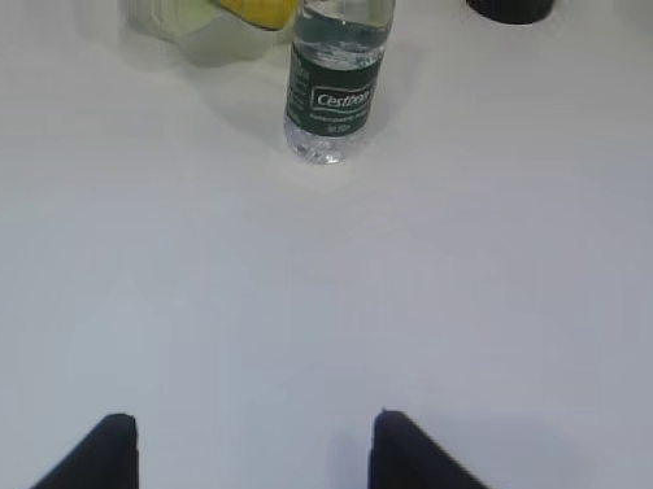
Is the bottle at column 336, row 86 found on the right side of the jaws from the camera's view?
Yes
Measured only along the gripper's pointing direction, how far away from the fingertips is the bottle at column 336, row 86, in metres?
0.323
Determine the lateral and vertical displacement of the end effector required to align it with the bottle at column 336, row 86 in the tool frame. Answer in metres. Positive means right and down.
(0.056, -0.048)
